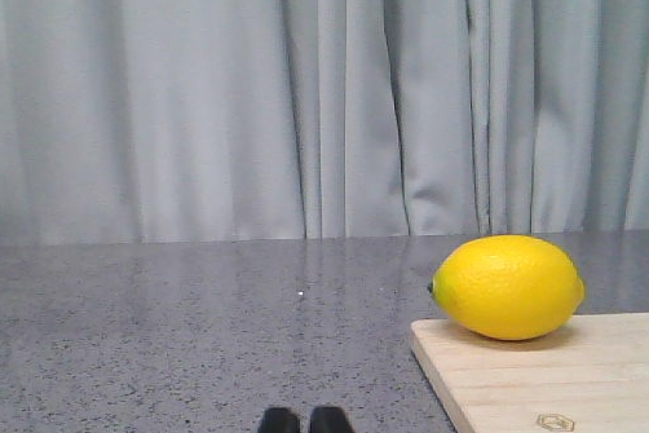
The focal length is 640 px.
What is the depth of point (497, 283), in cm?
36.9
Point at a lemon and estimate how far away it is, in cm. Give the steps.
Location: (512, 287)
Edge pixels: (428, 287), (583, 287)
Span in the image = 583 - 428 = 155 px
Physical span ≈ 9.1 cm
Depth = focal length * physical span / span in the image = 640 * 9.1 / 155 = 37.6 cm
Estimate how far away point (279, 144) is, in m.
0.71
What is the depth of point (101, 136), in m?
0.70
